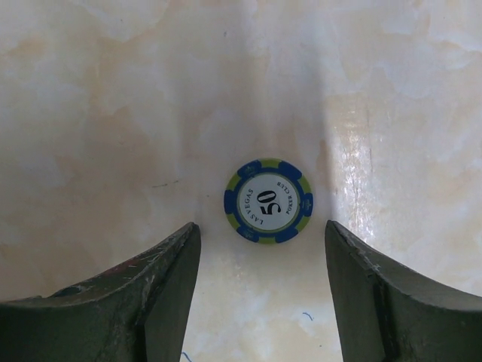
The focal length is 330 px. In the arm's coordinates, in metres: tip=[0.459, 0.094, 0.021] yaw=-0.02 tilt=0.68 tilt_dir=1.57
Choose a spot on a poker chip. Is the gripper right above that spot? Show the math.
Poker chip: pixel (268, 200)
Spot straight below the gripper: (262, 226)
Error right in the image ≈ 0.002 m
Error up in the image ≈ 0.012 m
Image right, in the arm's axes = (cos(yaw), sin(yaw)) = (cos(-0.02), sin(-0.02)) = (1.000, -0.020)
Image up, in the arm's axes = (-sin(yaw), cos(yaw)) = (0.020, 1.000)
Move = error right × image right + error up × image up = 0.002 × (1.000, -0.020) + 0.012 × (0.020, 1.000) = (0.002, 0.012) m
New position = tip + move = (0.459, 0.094) + (0.002, 0.012) = (0.461, 0.106) m
Length of the move = √(0.002² + 0.012²) = 0.012 m
Lined up (within 0.02 m)? 0.012 < 0.02, so yes
